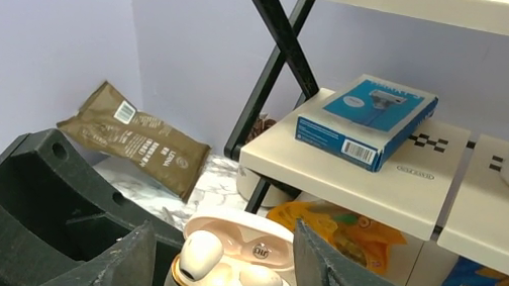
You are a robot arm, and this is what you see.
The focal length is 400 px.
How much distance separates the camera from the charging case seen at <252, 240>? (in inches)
6.7 inches.
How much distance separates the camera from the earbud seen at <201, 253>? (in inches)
5.8 inches.
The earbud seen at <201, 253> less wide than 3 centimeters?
Yes.
